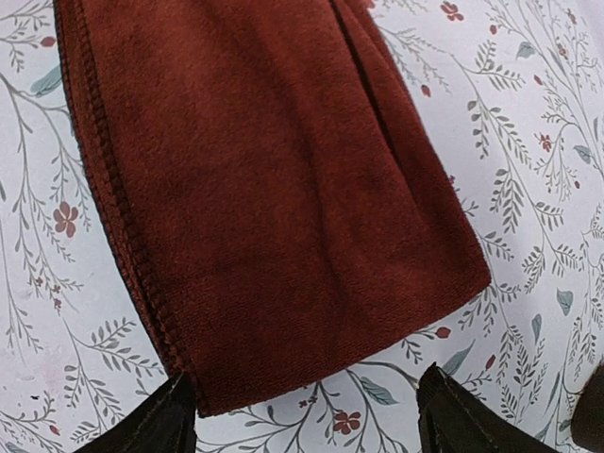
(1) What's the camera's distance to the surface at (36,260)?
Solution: Approx. 10.7 centimetres
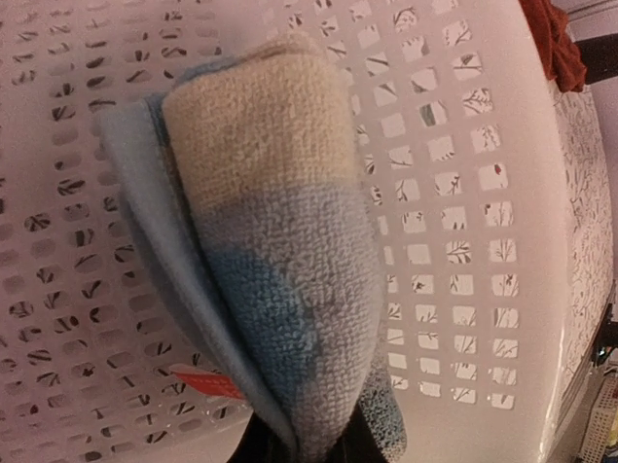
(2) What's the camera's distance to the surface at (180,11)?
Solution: Approx. 12.0 centimetres
